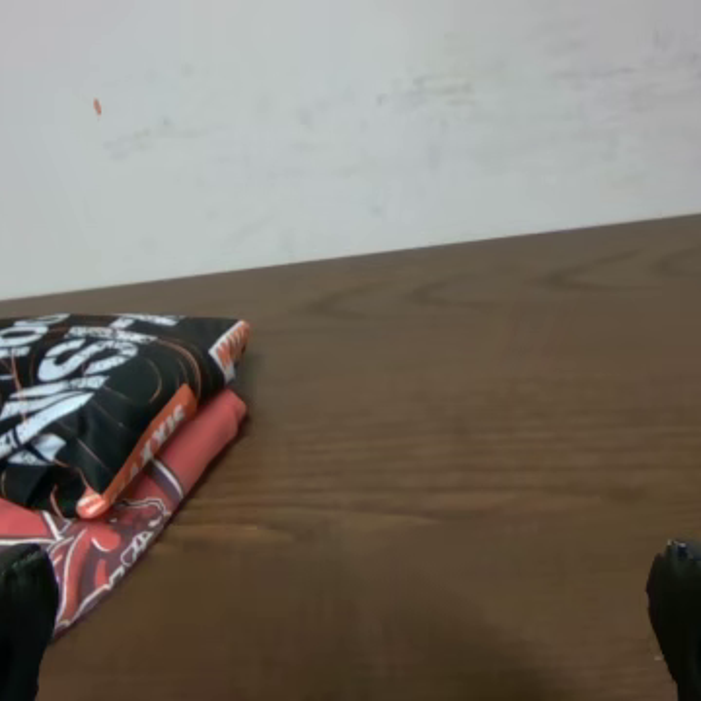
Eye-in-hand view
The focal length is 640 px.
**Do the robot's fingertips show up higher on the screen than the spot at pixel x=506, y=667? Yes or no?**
yes

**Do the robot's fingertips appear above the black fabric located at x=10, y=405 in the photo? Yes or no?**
no

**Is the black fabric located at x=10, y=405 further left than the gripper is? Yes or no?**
yes

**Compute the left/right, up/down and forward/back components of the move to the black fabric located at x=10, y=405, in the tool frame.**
6.7 in left, 3.5 in down, 7.8 in forward

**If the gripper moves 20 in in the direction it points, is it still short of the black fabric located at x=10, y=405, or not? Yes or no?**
no

